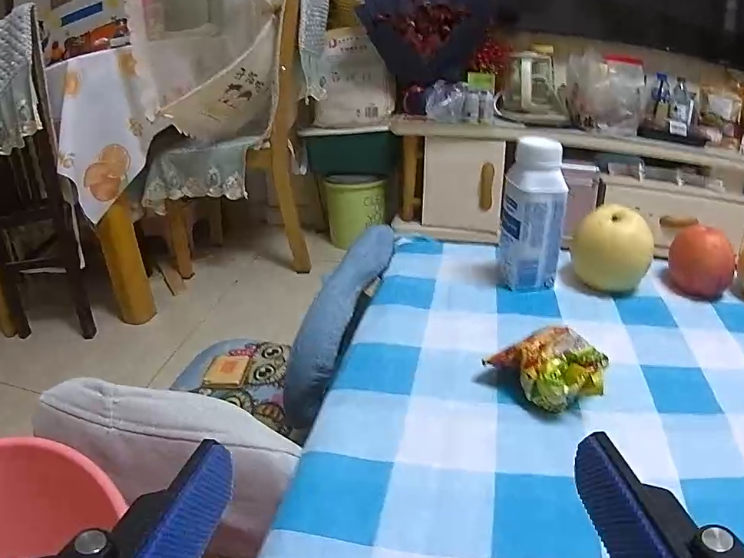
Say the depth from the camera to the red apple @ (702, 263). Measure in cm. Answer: Somewhere near 38.8cm.
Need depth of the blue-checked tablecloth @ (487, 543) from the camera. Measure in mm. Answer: I'd estimate 206mm.
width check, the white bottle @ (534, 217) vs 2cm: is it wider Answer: yep
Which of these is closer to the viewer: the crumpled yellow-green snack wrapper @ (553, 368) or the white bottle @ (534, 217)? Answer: The crumpled yellow-green snack wrapper, I think.
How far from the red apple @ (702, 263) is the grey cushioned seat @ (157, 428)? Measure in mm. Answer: Close to 478mm.
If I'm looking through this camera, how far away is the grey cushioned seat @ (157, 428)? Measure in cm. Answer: The camera is 26.3cm from the grey cushioned seat @ (157, 428).
